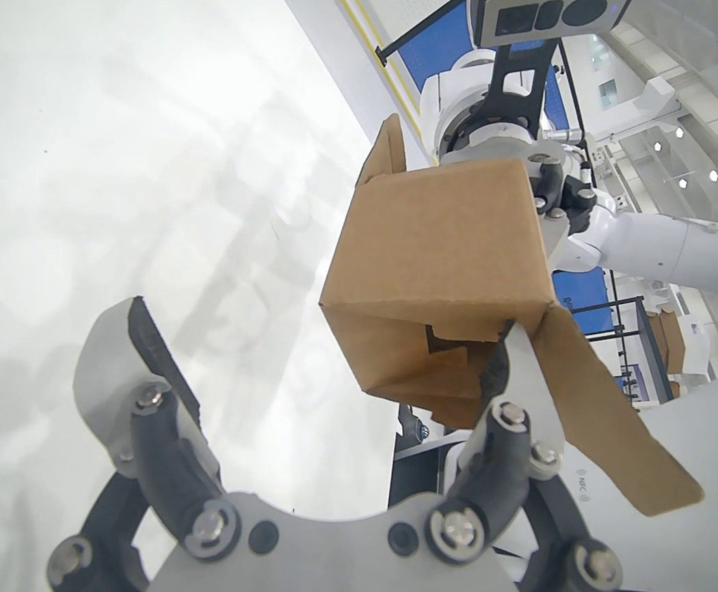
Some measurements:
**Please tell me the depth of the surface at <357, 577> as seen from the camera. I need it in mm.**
49mm or so.

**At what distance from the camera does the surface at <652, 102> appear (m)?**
Approximately 4.625m.

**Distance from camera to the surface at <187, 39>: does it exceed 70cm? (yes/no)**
no

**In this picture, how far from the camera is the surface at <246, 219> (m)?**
Depth: 0.310m.

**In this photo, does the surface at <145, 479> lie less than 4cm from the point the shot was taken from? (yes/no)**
no

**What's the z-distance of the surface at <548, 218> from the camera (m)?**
The surface at <548, 218> sits about 0.166m away.

